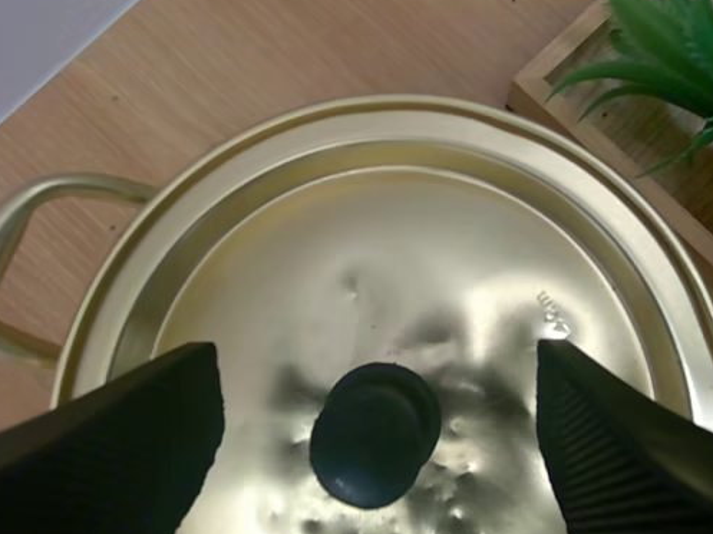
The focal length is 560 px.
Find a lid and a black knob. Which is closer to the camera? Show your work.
Lid: pixel (416, 234), depth ~ 14.7 cm
Black knob: pixel (378, 424), depth ~ 11.0 cm
Depths: 11.0 < 14.7
Answer: black knob
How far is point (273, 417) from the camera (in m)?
0.138
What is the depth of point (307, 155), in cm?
14.9
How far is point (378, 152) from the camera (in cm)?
15.0
